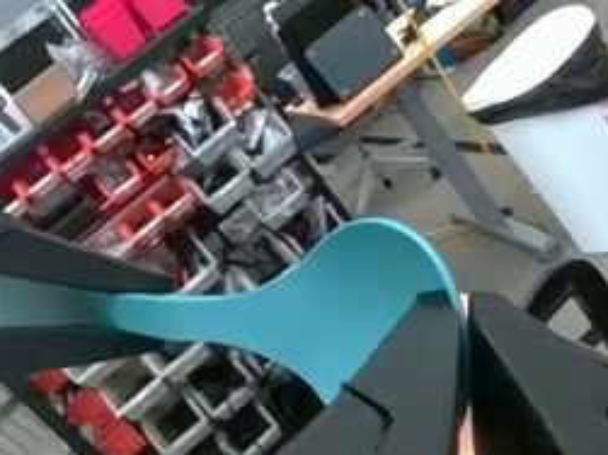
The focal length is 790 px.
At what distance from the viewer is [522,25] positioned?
166.99 inches

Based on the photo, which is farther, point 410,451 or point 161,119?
point 161,119

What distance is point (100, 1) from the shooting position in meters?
2.108

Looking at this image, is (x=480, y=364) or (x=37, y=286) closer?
(x=480, y=364)

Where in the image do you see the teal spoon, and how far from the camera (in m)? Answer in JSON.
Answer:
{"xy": [328, 310], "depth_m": 0.137}

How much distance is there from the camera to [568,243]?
2.392 metres

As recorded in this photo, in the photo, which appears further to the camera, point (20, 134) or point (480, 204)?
point (480, 204)

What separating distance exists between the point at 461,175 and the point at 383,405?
2.676 m

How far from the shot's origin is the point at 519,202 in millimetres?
2775

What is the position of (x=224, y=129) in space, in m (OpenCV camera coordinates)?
(-0.209, -0.269, 2.153)

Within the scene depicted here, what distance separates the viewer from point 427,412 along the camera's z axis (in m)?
0.070

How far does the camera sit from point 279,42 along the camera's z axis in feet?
7.235

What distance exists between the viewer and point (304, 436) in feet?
0.218

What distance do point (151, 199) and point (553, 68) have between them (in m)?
1.133

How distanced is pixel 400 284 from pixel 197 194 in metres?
2.086

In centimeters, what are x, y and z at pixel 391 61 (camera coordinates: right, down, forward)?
(25.7, -48.0, 223.0)

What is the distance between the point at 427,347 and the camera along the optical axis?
0.277ft
